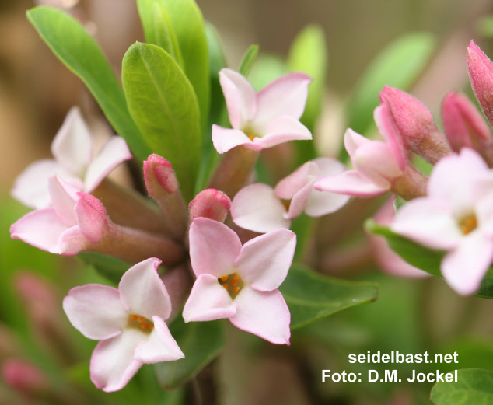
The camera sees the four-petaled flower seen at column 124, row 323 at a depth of 79 mm.
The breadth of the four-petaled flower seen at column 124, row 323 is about 13 mm.
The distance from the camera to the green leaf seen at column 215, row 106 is 97 mm.
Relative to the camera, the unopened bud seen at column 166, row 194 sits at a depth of 83 mm.
